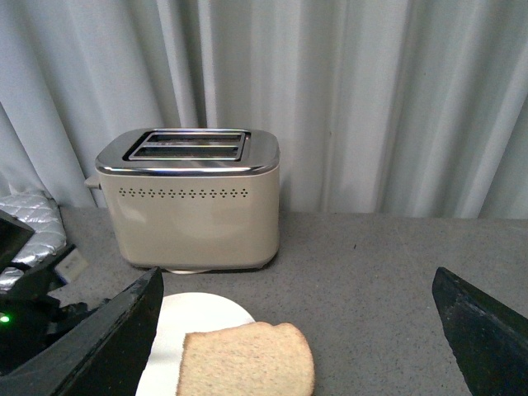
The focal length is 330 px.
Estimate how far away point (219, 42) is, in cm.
53.8
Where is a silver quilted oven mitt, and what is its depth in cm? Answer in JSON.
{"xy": [48, 231], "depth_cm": 53.9}
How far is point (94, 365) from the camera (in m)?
0.07
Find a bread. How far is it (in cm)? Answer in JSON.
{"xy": [247, 359], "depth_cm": 35.7}
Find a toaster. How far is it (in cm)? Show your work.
Location: (194, 202)
Edges: (106, 200), (279, 200)
Apparent size = 279 - 106 = 173 px
Physical size: about 24.0 cm
Distance = focal length * physical size / apparent size = 330 * 24.0 / 173 = 45.8 cm
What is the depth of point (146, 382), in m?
0.36
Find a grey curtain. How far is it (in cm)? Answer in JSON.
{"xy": [371, 99], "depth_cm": 55.5}
